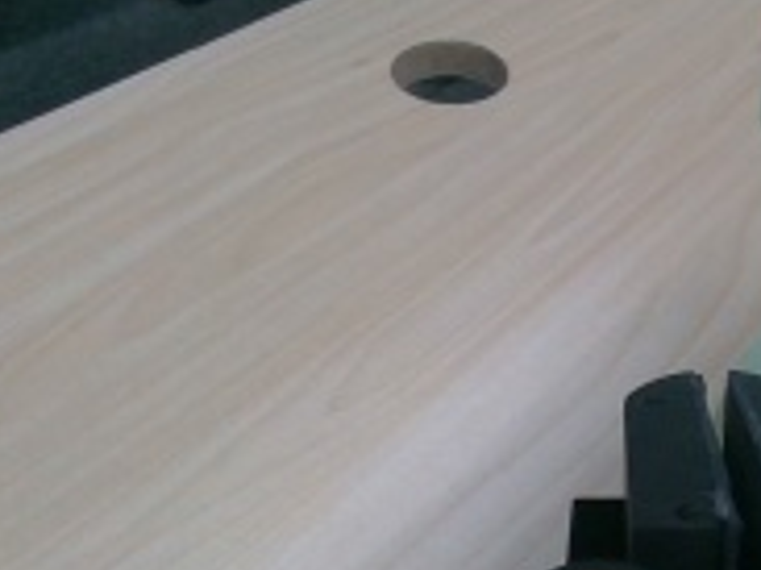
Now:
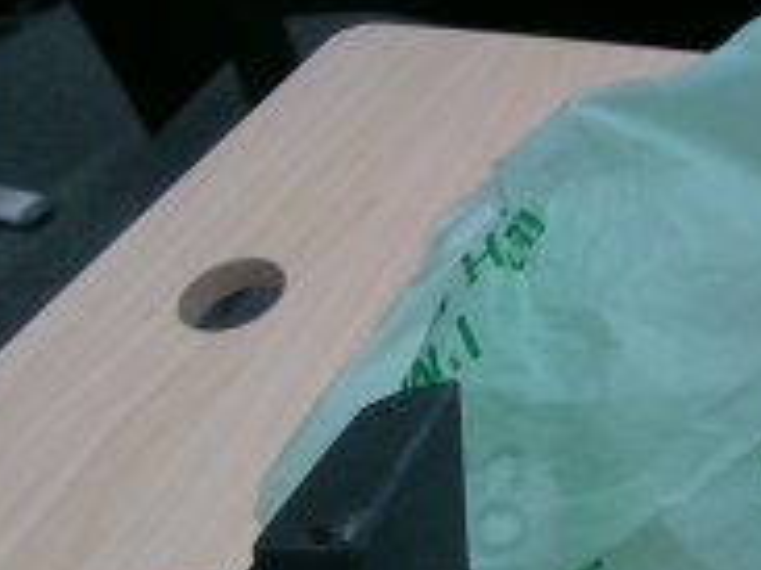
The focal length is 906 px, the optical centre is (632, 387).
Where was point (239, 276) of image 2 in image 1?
[457, 61]
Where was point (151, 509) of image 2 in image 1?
[322, 245]
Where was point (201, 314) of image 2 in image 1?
[411, 82]
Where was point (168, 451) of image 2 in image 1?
[352, 196]
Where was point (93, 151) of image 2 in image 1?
out of view
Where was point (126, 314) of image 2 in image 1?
[339, 54]
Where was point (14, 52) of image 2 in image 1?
out of view
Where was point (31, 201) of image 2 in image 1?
out of view
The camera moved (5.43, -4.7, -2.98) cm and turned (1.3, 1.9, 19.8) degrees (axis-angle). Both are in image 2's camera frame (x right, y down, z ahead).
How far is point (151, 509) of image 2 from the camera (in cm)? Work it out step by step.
Same point in image 1: (322, 245)
Lens distortion: small
Without the rotation = (322, 245) rotated by (-1.3, -1.9, -19.8) degrees = (262, 384)
Parallax in y = 384 - 509 = -125 px
Pixels from centre = 384 - 387 = -3 px
Depth = (focal length * move down - pixels from centre * move ahead) / parallax = (906 * (-4.7) - (-3) * (-2.98)) / (-125) = (-4258.2 - 8.94) / (-125) = -4267.14 / (-125) = 34.1 cm
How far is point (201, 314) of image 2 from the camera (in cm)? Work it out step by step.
Same point in image 1: (411, 82)
Lens distortion: small
Without the rotation = (411, 82) rotated by (-1.3, -1.9, -19.8) degrees = (293, 199)
Parallax in y = 199 - 314 = -115 px
Pixels from centre = 199 - 387 = -188 px
Depth = (focal length * move down - pixels from centre * move ahead) / parallax = (906 * (-4.7) - (-188) * (-2.98)) / (-115) = (-4258.2 - 560.24) / (-115) = -4818.44 / (-115) = 41.9 cm
